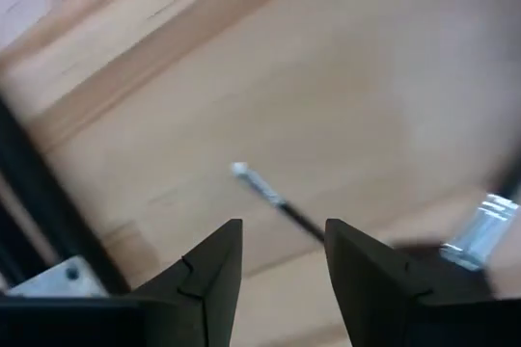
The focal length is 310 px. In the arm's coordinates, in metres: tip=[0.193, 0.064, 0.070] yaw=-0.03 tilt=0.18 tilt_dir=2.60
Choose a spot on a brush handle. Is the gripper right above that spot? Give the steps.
Brush handle: at (279, 200)
Where the gripper would land: (297, 170)
Error right in the image ≈ -0.011 m
Error up in the image ≈ -0.020 m
Image right, in the arm's axes = (cos(yaw), sin(yaw)) = (cos(-0.03), sin(-0.03)) = (1.000, -0.030)
Image up, in the arm's axes = (-sin(yaw), cos(yaw)) = (0.030, 1.000)
Move = error right × image right + error up × image up = -0.011 × (1.000, -0.030) + (-0.020) × (0.030, 1.000) = (-0.012, -0.020) m
New position = tip + move = (0.193, 0.064) + (-0.012, -0.020) = (0.181, 0.044) m
Distance to move = √((-0.012)² + (-0.020)²) = 0.023 m
Lined up (within 0.02 m)? 0.023 ≥ 0.02, so no
